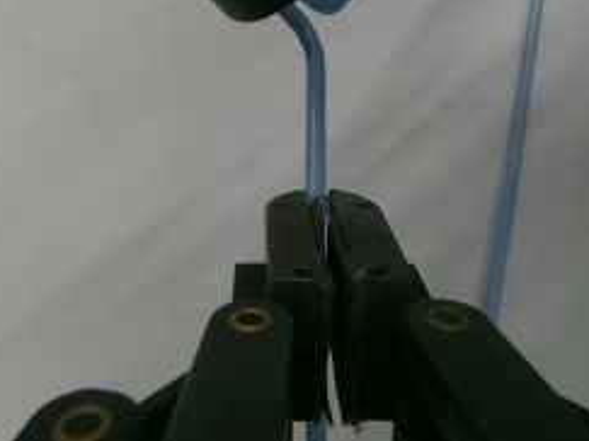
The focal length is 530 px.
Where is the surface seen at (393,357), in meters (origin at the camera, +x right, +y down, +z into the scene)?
(0.014, 0.019, 0.075)

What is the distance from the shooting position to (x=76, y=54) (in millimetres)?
217

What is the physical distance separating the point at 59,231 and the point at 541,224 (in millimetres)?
167

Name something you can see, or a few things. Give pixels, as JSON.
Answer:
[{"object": "blue wire hanger", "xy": [313, 98]}]

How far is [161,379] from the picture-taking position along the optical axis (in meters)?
0.164

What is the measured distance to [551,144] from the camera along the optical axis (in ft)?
0.625

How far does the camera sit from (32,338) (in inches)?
6.73

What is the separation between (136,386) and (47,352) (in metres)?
0.033

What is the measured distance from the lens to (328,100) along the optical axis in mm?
202

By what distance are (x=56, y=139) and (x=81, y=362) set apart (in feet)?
0.289

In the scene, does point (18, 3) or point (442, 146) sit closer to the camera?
point (442, 146)

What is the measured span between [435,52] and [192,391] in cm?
18.6

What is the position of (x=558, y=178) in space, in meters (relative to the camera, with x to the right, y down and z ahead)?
(0.091, -0.015, 0.186)

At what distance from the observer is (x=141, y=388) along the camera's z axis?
0.163m

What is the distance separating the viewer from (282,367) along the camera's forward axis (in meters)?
0.060

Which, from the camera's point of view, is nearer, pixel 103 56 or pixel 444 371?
pixel 444 371

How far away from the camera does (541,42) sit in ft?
0.683
